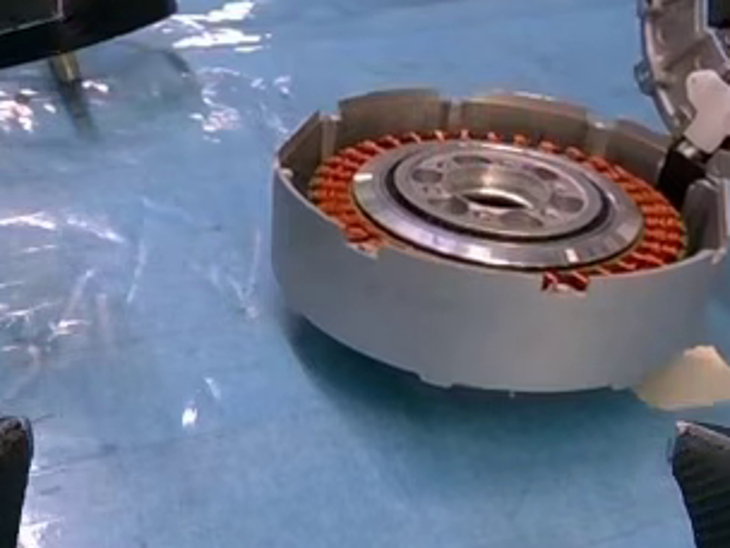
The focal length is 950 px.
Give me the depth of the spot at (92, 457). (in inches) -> Approximately 6.7 in.
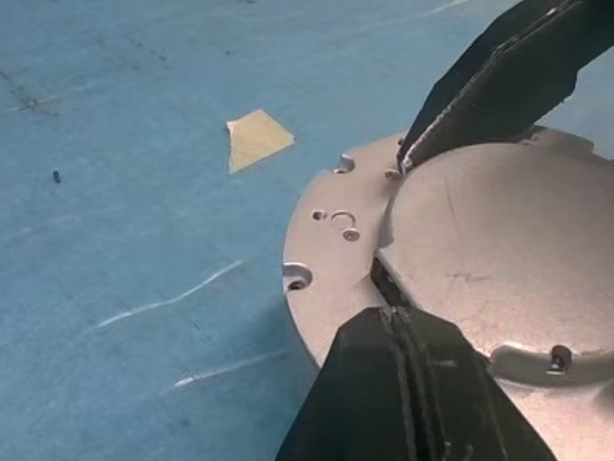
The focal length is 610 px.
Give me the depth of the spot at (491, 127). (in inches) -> Approximately 5.4 in.
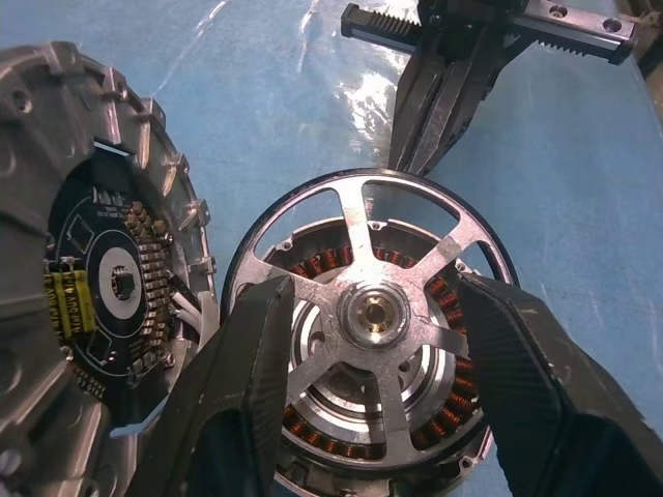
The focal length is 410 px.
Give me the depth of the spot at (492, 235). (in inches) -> Approximately 4.3 in.
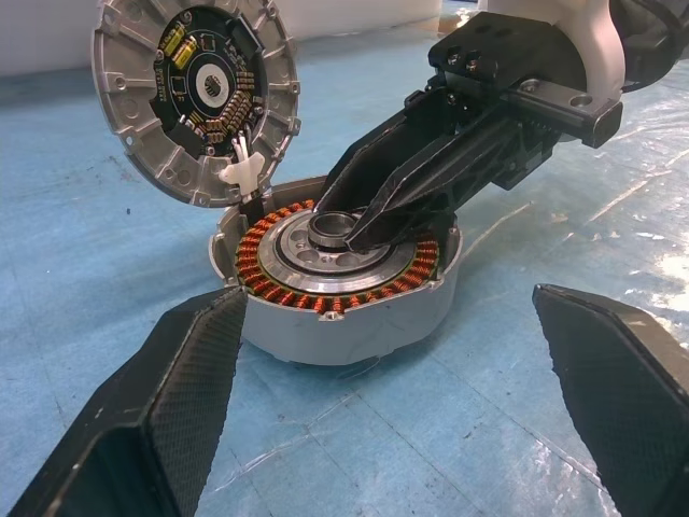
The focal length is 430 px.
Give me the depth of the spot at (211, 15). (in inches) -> Approximately 6.1 in.
